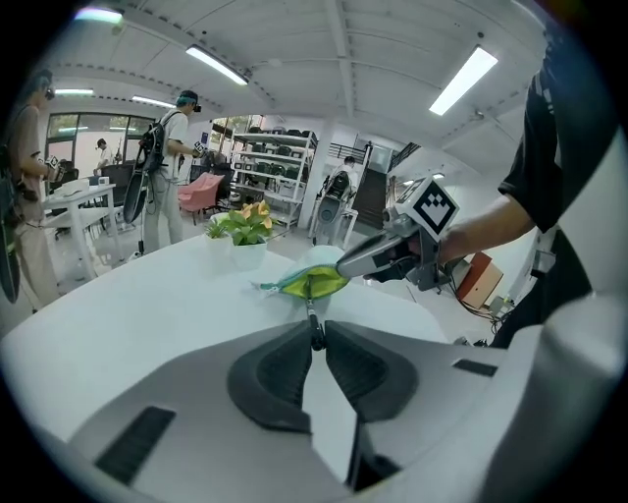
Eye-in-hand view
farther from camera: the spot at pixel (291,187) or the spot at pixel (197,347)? The spot at pixel (291,187) is the farther one.
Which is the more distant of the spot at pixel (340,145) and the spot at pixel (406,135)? The more distant is the spot at pixel (340,145).
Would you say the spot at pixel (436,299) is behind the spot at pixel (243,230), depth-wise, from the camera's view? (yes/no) yes
